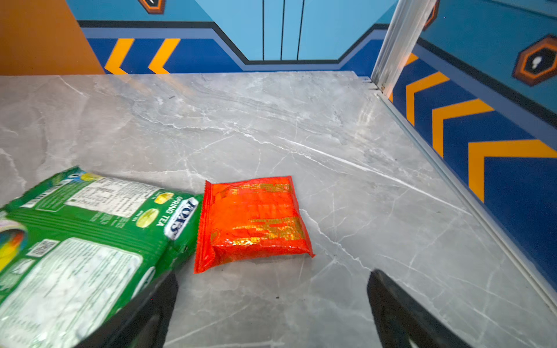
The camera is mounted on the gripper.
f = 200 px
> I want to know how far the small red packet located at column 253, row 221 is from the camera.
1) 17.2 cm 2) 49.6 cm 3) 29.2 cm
1) 17.2 cm
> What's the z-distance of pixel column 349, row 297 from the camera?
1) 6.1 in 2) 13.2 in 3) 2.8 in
1) 6.1 in
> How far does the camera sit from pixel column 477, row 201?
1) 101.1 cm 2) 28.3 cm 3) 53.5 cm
2) 28.3 cm
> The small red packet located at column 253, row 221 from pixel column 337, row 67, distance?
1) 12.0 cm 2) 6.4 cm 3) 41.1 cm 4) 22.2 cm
3) 41.1 cm
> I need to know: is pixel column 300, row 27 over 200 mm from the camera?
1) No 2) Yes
2) Yes
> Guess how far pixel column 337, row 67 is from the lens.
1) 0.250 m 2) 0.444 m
2) 0.444 m
